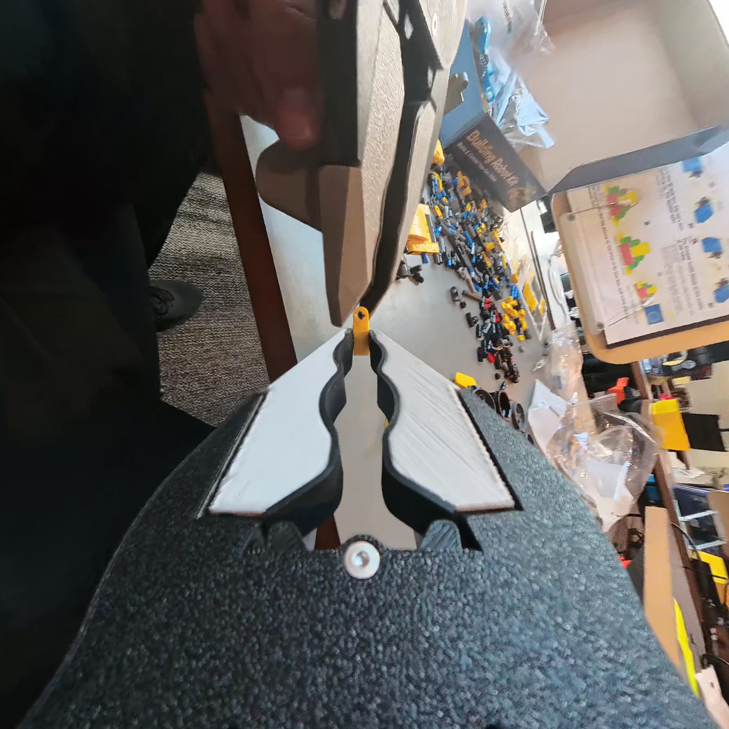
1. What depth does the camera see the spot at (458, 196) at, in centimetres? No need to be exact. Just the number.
37
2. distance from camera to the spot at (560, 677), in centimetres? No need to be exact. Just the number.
4
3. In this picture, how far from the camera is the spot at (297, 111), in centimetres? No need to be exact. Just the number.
11
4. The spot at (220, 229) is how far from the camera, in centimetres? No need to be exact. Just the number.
88
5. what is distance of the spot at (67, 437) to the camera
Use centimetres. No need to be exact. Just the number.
16
